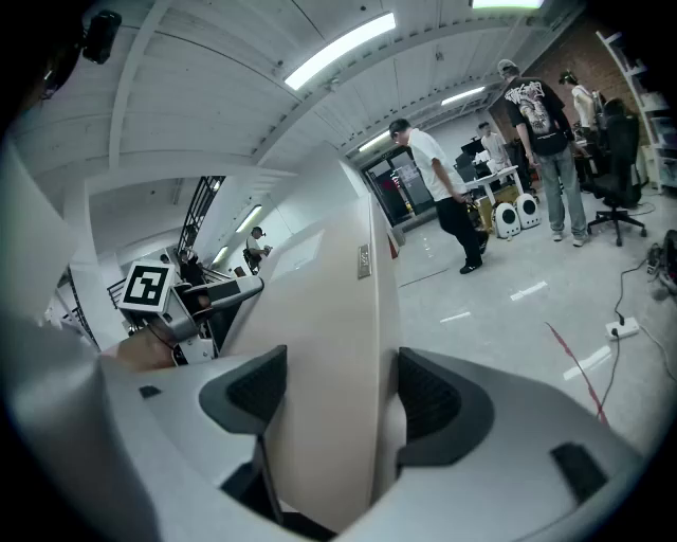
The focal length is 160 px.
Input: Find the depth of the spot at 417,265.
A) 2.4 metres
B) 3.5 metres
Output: A
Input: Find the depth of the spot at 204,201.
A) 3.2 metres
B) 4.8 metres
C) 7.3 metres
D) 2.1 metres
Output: A
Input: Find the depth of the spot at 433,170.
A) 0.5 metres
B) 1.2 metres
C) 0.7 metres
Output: B
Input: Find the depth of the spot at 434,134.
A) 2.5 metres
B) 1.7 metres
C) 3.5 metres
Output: C
